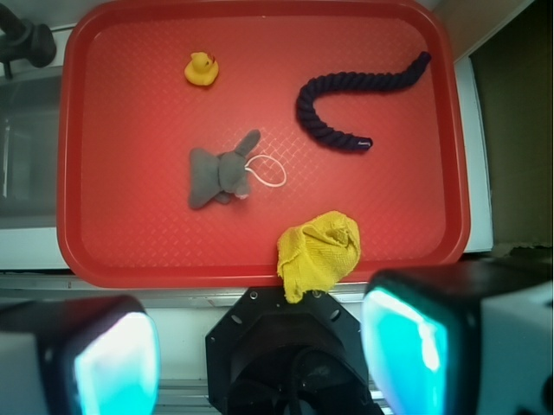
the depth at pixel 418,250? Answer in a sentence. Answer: The camera is separated from pixel 418,250 by 11.4in.
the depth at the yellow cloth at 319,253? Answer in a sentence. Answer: The camera is separated from the yellow cloth at 319,253 by 9.7in.
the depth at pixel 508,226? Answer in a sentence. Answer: The camera is separated from pixel 508,226 by 11.3in.
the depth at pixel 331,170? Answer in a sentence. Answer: The camera is separated from pixel 331,170 by 11.6in.
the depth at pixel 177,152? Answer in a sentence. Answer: The camera is separated from pixel 177,152 by 11.5in.
